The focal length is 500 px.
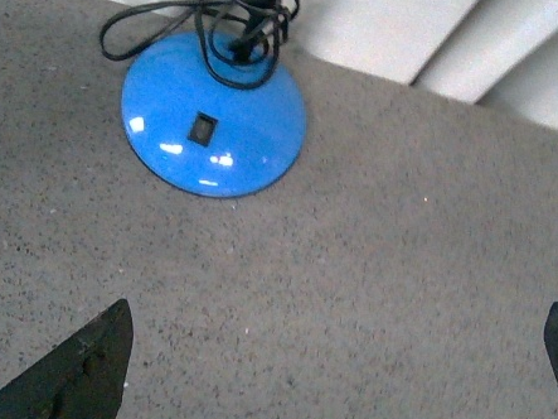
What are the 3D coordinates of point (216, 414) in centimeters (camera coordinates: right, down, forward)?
(-3.9, 12.6, 31.0)

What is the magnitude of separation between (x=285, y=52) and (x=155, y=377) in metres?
0.273

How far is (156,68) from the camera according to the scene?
0.356 metres

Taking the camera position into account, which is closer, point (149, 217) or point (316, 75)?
point (149, 217)

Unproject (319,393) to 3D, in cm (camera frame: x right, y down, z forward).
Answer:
(2.7, 12.1, 33.2)

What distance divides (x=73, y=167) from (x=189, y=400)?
16.9 cm

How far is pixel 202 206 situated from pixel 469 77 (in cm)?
25.5

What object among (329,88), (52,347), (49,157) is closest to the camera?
(52,347)

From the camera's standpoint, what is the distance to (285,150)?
0.370m

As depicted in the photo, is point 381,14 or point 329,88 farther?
point 329,88

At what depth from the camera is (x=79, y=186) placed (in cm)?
33.4

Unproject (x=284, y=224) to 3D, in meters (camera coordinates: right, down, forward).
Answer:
(0.004, 0.010, 0.366)

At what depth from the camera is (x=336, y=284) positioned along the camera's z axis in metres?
0.362

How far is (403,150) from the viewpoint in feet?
1.376

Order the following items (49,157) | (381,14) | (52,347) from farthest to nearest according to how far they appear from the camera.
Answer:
1. (381,14)
2. (49,157)
3. (52,347)

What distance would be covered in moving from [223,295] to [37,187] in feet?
0.458

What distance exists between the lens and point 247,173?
35.3 centimetres

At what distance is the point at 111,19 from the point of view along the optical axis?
1.185 feet

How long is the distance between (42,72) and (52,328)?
0.178 meters

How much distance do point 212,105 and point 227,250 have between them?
0.100 metres

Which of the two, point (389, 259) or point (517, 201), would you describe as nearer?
point (389, 259)

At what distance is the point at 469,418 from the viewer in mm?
356

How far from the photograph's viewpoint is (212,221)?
1.153ft
